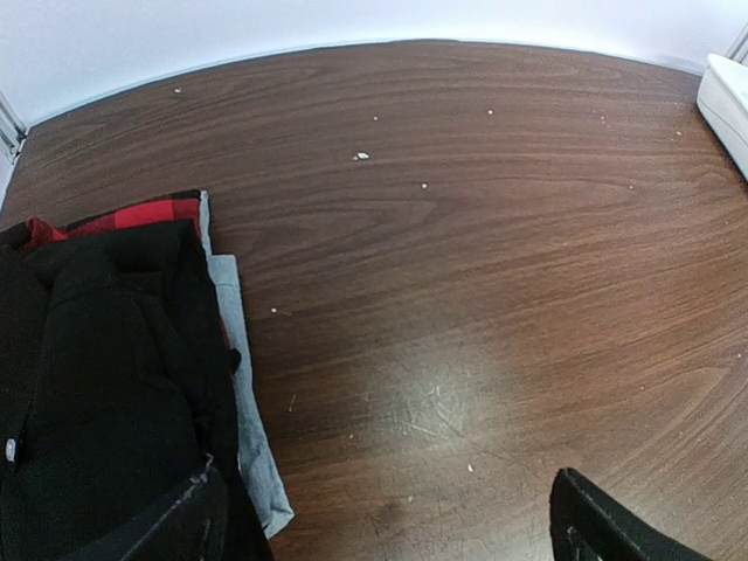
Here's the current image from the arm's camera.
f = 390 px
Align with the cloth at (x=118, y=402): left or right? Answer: Left
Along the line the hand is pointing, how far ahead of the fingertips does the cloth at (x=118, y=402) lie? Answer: 4.0 cm
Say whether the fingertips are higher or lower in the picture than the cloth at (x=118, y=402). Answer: Lower
